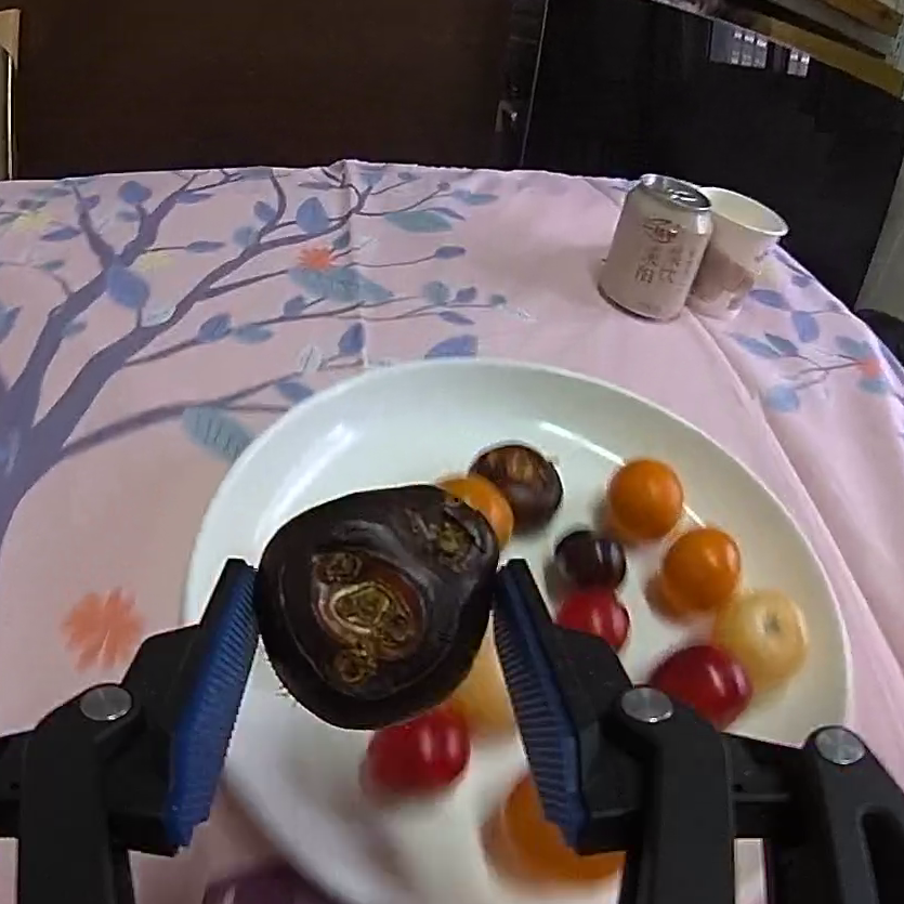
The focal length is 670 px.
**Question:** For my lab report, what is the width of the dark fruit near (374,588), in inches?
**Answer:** About 1.6 in across.

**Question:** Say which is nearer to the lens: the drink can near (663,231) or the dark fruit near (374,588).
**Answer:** Pretty sure it's the dark fruit.

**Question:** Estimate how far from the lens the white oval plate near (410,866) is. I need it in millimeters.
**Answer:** That's 162 mm.

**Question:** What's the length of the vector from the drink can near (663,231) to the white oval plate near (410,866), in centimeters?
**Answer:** That's roughly 38.8 cm.

